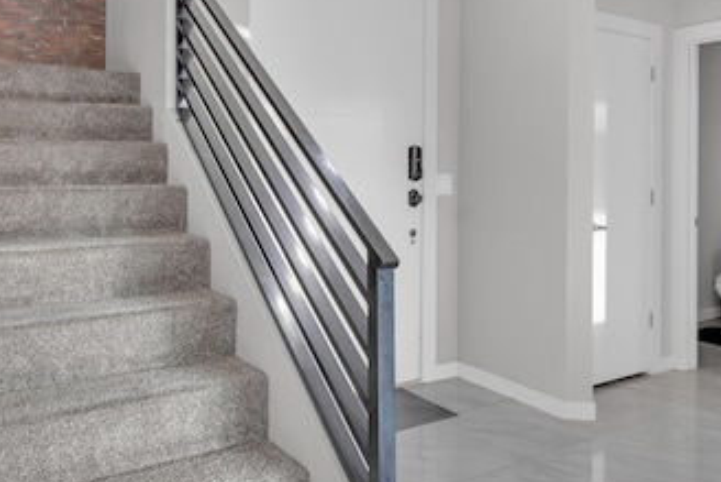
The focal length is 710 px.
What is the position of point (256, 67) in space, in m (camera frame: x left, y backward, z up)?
(0.31, -2.12, 0.52)

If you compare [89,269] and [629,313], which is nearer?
[89,269]

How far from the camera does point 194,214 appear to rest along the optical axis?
262cm

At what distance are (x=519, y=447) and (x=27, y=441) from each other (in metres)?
2.07

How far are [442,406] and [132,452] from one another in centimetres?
211

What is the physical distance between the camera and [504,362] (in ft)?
12.8

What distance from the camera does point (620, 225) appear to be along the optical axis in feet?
13.4

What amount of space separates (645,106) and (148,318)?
10.6ft

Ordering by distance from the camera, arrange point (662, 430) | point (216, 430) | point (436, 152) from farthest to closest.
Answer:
point (436, 152) → point (662, 430) → point (216, 430)

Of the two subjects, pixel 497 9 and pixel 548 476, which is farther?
pixel 497 9

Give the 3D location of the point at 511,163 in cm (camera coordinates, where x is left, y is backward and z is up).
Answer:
(-82, -374, 42)

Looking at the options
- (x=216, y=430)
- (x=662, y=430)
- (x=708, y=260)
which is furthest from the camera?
(x=708, y=260)

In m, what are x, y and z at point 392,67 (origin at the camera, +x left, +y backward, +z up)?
(-0.18, -3.84, 0.96)

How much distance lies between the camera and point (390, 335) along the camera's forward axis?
5.14 ft

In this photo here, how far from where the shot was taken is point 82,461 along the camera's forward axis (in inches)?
72.8

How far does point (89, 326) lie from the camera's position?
2083 mm

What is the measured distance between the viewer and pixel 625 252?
13.5ft

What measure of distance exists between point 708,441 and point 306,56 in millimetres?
2638

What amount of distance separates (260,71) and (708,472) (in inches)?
92.3

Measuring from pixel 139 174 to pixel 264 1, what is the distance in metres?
1.14

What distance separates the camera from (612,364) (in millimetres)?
4080

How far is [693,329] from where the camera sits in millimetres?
4332

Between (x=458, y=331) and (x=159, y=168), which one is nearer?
(x=159, y=168)
